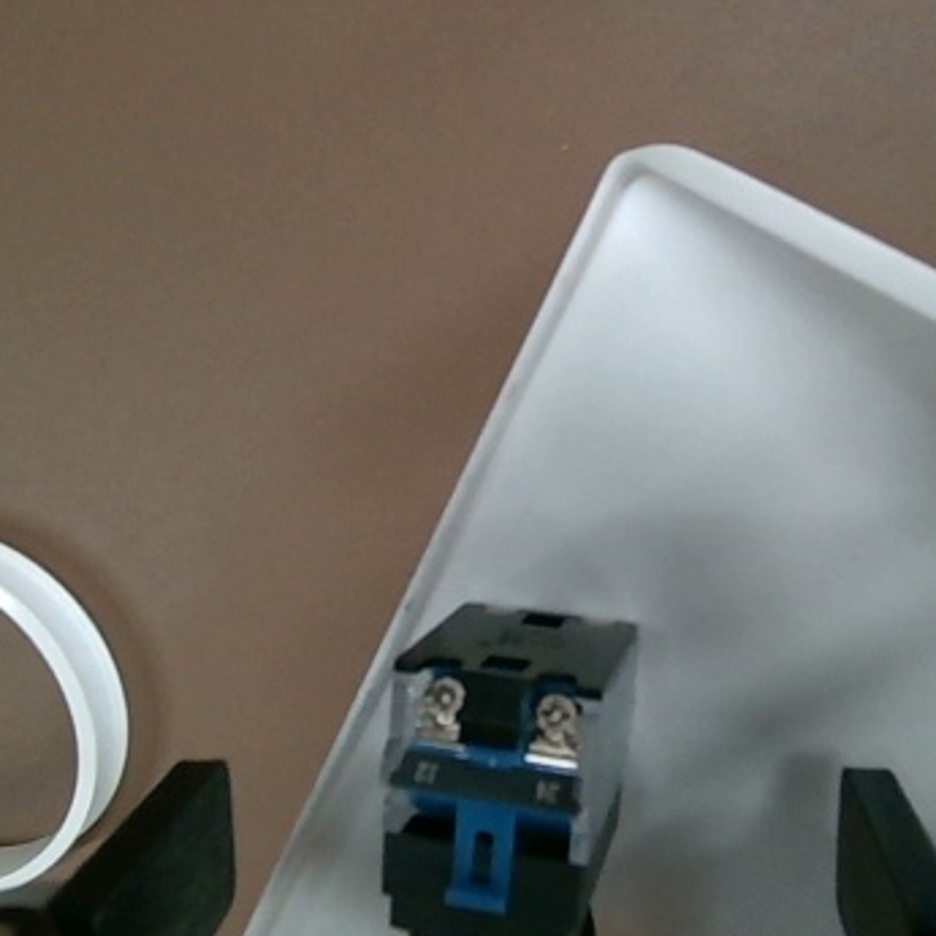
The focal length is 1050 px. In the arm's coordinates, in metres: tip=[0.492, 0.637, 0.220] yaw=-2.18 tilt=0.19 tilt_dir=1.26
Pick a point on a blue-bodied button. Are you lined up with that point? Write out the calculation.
Blue-bodied button: at (500, 780)
Spot straight below the gripper: (545, 795)
Gap right in the image ≈ -0.001 m
Gap up in the image ≈ 0.014 m
Image right, in the arm's axes = (cos(yaw), sin(yaw)) = (cos(-2.18), sin(-2.18)) = (-0.572, -0.820)
Image up, in the arm's axes = (-sin(yaw), cos(yaw)) = (0.820, -0.572)
Move = gap right × image right + gap up × image up = -0.001 × (-0.572, -0.820) + 0.014 × (0.820, -0.572) = (0.012, -0.007) m
New position = tip + move = (0.492, 0.637) + (0.012, -0.007) = (0.504, 0.630) m
Distance to move = √(0.012² + (-0.007)²) = 0.014 m
Lined up (within 0.02 m)? 0.014 < 0.02, so yes
